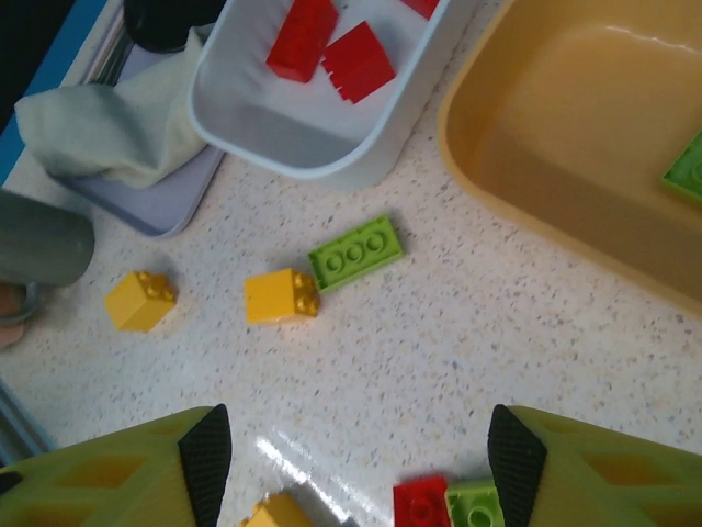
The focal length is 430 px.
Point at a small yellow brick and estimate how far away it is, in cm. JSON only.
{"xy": [143, 299], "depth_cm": 33.1}
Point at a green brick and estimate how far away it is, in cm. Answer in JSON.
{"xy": [369, 247], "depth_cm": 29.3}
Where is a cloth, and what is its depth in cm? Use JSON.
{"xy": [127, 132], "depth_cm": 37.1}
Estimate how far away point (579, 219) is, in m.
0.254
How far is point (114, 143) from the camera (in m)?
0.365
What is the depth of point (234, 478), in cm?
30.8
